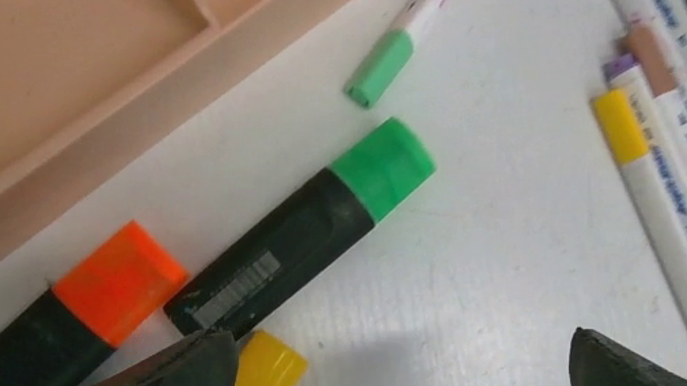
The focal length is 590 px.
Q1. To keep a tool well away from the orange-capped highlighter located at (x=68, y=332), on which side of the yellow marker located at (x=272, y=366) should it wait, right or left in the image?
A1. Right

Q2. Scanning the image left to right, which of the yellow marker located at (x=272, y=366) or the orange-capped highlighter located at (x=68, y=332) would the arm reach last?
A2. The yellow marker

